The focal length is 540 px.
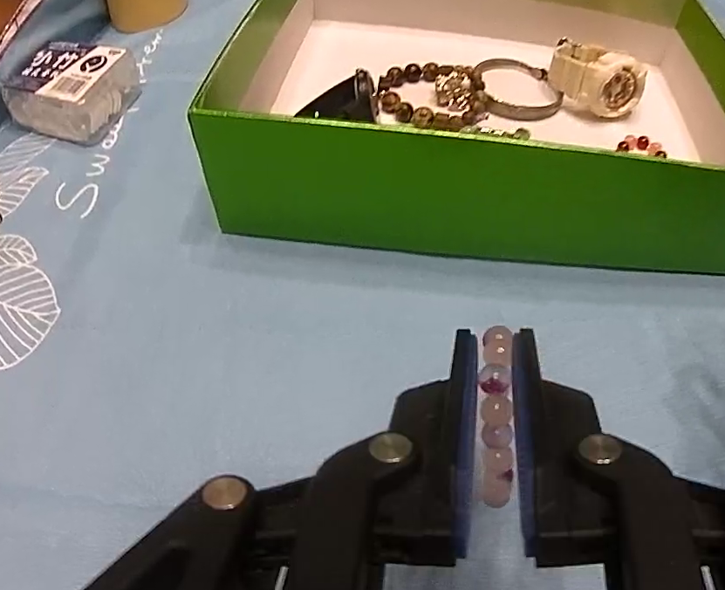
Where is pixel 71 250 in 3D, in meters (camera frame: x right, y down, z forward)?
(-0.151, -0.016, 0.247)

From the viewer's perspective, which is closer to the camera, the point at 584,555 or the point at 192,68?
the point at 584,555

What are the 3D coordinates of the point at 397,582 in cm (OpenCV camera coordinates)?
(0.6, 10.2, 17.0)

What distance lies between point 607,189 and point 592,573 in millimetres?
152

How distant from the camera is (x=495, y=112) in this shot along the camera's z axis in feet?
0.974

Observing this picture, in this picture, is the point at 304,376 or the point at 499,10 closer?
the point at 304,376

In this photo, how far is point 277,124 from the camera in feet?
0.625

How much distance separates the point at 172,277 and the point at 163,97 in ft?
0.463

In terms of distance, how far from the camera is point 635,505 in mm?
65

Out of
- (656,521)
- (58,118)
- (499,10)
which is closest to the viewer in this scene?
(656,521)

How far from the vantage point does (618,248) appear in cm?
22.5

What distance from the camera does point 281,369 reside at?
216mm

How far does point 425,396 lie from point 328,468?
0.027 metres

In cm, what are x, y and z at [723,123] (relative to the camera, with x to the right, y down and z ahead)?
(21.0, -9.7, 25.1)

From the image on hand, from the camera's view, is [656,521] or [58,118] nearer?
[656,521]

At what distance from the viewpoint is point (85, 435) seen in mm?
197

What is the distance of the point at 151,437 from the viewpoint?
0.652 ft

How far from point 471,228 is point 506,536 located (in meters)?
0.127

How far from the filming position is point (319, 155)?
0.659 feet

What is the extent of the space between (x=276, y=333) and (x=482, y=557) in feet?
0.392

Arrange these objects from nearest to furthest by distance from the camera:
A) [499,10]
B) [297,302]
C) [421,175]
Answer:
[421,175]
[297,302]
[499,10]

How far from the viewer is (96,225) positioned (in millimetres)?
256

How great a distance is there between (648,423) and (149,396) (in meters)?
0.205
